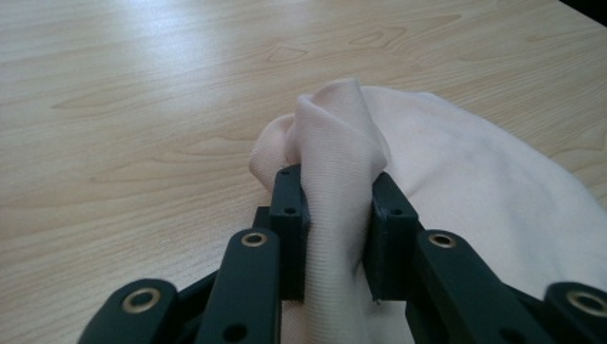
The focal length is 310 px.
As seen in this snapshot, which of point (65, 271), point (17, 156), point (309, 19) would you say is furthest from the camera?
point (309, 19)

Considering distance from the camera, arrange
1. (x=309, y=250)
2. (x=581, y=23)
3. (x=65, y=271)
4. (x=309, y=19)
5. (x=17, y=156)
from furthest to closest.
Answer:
(x=581, y=23) → (x=309, y=19) → (x=17, y=156) → (x=65, y=271) → (x=309, y=250)

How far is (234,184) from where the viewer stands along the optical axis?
152 millimetres

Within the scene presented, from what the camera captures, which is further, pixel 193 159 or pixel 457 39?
pixel 457 39

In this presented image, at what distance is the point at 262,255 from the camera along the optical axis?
0.066m

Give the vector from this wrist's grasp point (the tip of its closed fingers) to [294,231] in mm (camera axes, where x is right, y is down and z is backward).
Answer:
(-13, 8, 35)

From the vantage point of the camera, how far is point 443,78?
0.227 metres

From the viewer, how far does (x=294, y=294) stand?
0.079 metres

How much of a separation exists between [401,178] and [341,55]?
11.2 cm

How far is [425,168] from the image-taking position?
0.163 meters

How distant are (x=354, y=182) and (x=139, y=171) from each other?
4.40 inches

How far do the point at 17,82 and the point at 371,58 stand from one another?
21.9 cm

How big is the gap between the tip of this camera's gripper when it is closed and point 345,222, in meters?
0.031

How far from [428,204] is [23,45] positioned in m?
0.251

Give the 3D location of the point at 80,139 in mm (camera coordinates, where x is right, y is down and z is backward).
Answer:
(-111, -16, -154)

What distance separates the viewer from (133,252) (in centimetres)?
12.7

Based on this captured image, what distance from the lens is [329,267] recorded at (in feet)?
0.253

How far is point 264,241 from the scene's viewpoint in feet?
0.235

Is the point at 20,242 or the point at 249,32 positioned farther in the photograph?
the point at 249,32

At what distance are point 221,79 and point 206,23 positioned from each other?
0.203 feet

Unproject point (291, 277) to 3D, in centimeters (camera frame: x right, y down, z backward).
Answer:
(-0.3, 2.7, -7.9)

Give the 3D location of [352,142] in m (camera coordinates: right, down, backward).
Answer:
(0.015, -0.009, -0.093)

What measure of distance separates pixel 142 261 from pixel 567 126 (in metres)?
0.275

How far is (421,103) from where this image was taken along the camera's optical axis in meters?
0.189

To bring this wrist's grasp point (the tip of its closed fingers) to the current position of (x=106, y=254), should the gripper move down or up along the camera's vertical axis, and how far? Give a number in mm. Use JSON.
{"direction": "down", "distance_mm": 27}

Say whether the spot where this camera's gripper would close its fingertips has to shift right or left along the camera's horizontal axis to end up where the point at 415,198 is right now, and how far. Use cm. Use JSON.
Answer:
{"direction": "right", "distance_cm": 4.6}

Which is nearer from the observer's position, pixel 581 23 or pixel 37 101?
pixel 37 101
